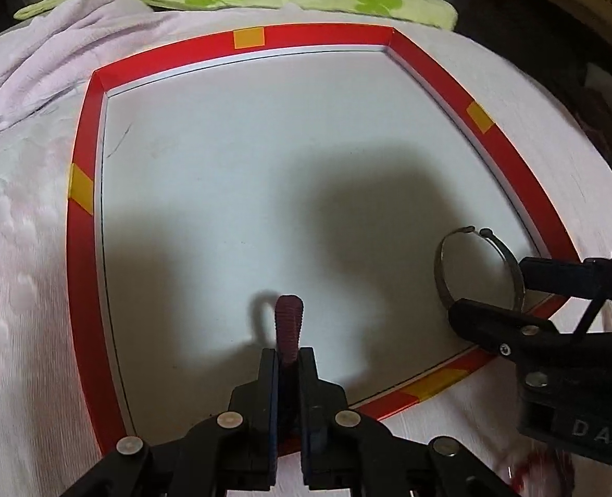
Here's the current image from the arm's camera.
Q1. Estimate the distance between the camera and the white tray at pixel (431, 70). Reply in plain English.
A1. The range from the camera to the white tray at pixel (431, 70) is 0.222 m.

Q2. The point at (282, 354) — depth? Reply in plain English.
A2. Seen from the camera, the point at (282, 354) lies at a depth of 0.110 m.

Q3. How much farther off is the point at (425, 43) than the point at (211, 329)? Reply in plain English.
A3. The depth of the point at (425, 43) exceeds that of the point at (211, 329) by 0.239 m.

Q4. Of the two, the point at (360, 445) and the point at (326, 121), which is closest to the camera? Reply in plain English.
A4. Between the point at (360, 445) and the point at (326, 121), the one more in the foreground is the point at (360, 445).

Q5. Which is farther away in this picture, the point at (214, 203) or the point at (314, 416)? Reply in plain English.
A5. Of the point at (214, 203) and the point at (314, 416), the more distant from the viewpoint is the point at (214, 203).

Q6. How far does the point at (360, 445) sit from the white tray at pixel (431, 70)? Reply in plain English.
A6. The segment joining the white tray at pixel (431, 70) and the point at (360, 445) has a length of 0.267 m.

